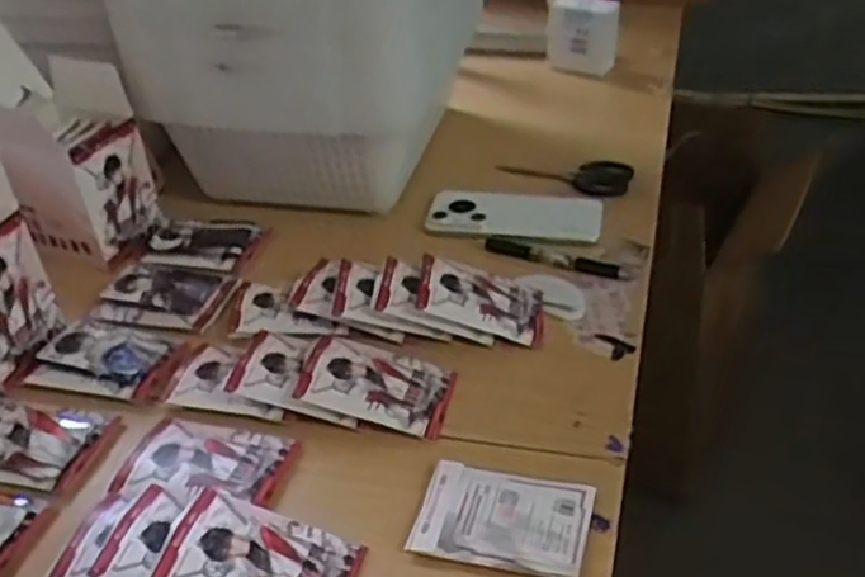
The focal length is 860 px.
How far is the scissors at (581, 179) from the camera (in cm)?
85.8
